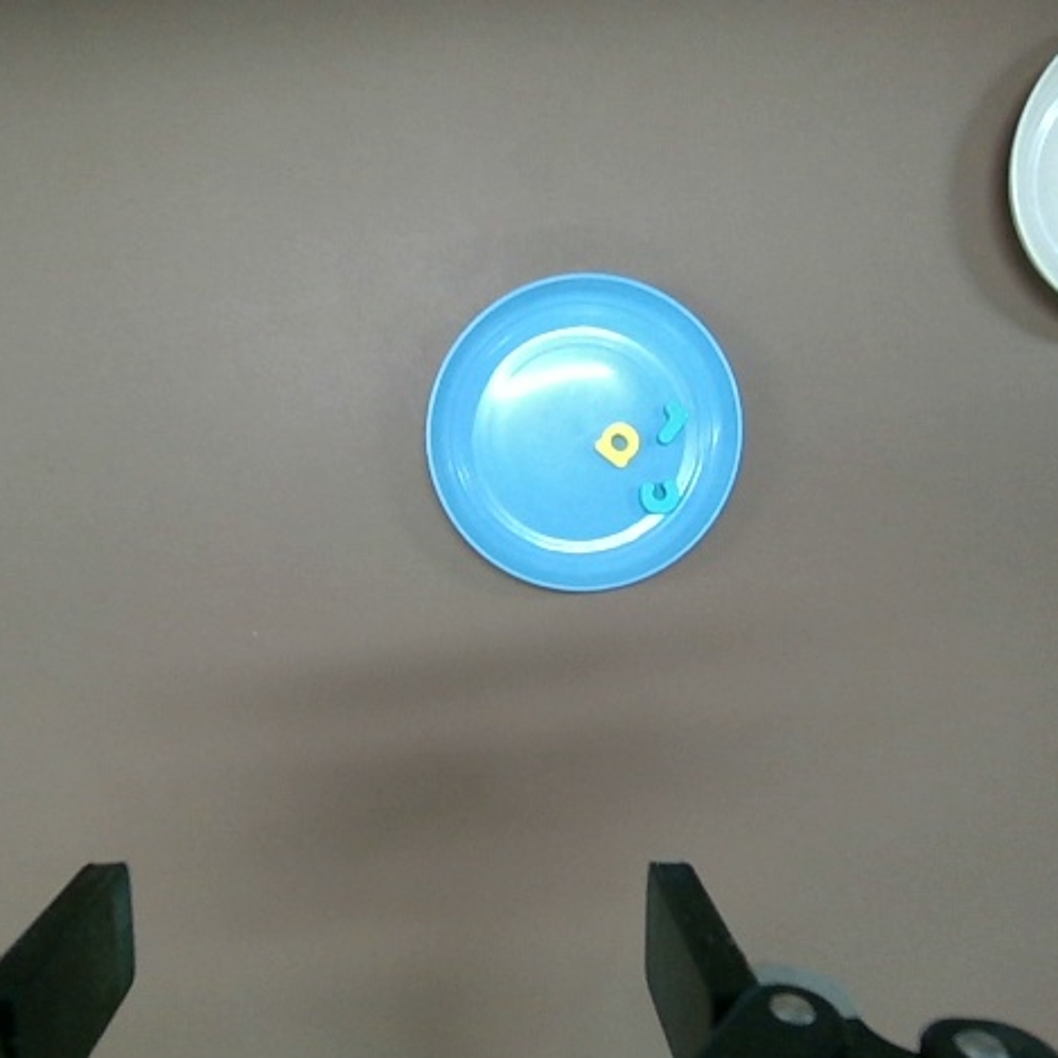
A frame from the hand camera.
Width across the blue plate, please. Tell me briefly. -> 199 millimetres wide.
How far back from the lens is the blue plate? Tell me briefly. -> Roughly 564 millimetres.
